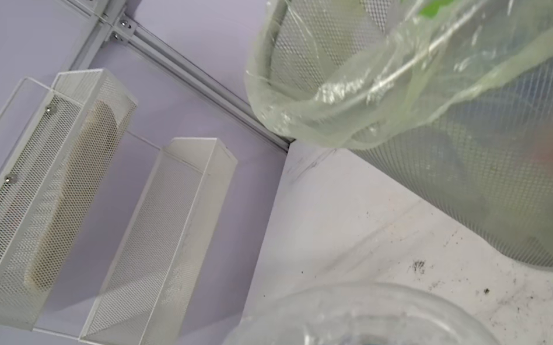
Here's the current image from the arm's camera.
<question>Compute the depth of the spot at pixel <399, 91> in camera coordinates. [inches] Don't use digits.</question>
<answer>six inches</answer>
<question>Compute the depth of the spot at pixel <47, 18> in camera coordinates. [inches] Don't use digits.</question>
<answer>thirty inches</answer>
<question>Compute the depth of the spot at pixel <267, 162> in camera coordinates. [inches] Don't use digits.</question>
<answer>thirty-six inches</answer>
